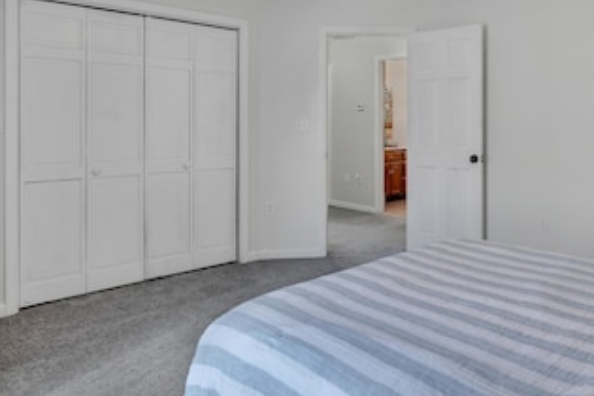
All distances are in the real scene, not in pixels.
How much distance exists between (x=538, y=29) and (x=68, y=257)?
378 centimetres

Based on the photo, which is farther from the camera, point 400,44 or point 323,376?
point 400,44

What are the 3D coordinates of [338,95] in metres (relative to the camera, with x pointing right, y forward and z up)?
(0.64, 7.16, 1.51)

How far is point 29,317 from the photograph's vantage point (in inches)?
145

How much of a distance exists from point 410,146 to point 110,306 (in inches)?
101

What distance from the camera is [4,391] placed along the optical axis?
2752 millimetres

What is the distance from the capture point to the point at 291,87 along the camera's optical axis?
4.53m

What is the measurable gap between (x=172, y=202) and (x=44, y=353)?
4.83 feet

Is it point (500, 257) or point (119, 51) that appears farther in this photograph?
point (119, 51)

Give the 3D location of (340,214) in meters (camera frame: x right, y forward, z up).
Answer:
(0.63, 6.73, -0.18)

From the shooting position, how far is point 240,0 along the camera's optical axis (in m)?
4.29

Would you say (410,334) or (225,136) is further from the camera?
(225,136)

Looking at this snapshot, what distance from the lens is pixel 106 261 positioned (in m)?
4.12

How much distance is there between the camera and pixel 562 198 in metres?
3.49

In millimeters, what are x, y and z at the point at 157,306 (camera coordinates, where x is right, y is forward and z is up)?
(-856, 3716, -673)

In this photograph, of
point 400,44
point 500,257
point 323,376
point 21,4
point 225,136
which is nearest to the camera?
point 323,376

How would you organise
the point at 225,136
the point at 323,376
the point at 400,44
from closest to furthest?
the point at 323,376 → the point at 225,136 → the point at 400,44

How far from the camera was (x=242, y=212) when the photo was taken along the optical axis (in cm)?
461

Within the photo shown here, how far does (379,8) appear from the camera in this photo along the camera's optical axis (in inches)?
170

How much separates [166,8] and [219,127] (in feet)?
3.39

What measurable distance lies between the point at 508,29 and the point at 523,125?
80cm

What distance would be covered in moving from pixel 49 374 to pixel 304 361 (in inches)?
76.8

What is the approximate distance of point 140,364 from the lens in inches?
114
